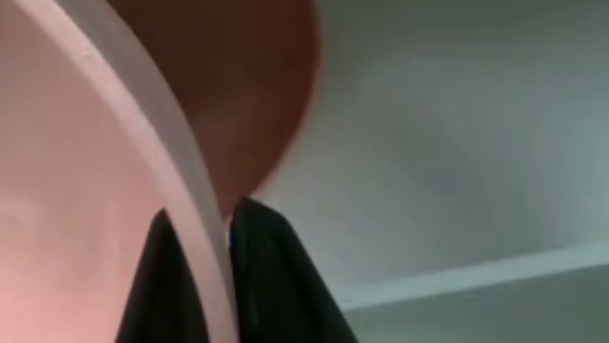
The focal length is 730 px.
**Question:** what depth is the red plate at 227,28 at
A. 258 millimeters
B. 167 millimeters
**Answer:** A

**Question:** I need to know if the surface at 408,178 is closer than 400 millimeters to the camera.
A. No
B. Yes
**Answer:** B

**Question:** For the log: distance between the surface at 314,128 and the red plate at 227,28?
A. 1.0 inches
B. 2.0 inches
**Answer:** B

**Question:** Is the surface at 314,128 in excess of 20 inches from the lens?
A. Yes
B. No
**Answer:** B

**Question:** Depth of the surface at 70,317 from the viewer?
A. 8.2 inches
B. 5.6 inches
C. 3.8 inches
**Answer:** B

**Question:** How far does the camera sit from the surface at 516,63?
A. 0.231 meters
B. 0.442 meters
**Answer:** A

